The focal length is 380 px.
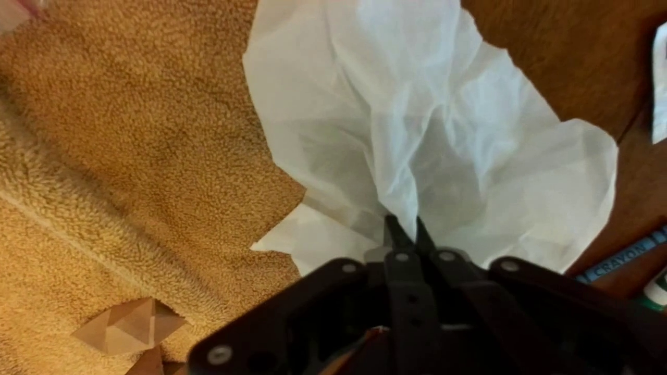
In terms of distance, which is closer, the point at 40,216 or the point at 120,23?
the point at 120,23

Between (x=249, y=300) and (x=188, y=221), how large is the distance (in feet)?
0.238

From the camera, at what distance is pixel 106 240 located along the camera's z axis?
18.1 centimetres

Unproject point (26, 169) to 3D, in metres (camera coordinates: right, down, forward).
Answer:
(-0.123, -0.008, 0.152)

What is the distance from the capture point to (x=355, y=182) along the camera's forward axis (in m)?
0.172

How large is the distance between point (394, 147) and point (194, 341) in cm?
18.9

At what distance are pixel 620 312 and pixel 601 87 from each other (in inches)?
5.07

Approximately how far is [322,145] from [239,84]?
4.4 cm

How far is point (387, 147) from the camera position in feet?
0.492

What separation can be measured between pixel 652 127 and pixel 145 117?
0.806ft

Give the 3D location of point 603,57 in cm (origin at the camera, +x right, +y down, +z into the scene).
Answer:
(12.1, -6.1, 17.4)

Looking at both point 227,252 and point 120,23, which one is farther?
point 227,252

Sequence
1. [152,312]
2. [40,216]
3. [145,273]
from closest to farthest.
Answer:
[40,216] → [145,273] → [152,312]

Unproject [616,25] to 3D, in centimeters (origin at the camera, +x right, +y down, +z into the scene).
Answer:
(12.2, -7.2, 16.7)

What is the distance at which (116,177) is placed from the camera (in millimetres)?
184

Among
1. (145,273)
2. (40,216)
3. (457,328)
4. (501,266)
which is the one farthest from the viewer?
(145,273)

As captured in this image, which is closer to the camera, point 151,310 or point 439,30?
point 439,30

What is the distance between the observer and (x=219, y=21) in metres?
0.150

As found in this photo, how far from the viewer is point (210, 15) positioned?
14.8 cm

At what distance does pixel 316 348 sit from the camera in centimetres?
10.9

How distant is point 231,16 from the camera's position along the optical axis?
0.149 m

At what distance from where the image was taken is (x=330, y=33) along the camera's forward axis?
0.146 m

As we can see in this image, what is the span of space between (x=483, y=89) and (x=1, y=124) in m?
0.190
